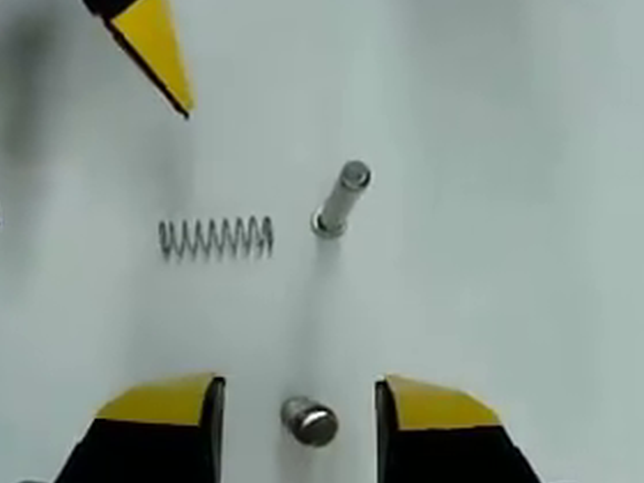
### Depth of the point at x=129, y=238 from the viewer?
218 millimeters.

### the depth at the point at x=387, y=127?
257 millimeters.

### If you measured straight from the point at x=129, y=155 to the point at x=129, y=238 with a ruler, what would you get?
44 millimeters.

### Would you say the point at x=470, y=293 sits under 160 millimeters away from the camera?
No.

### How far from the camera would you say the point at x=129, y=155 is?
228 millimeters.

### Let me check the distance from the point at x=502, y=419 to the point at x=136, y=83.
259 millimeters.

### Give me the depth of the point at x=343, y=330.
222 millimeters.

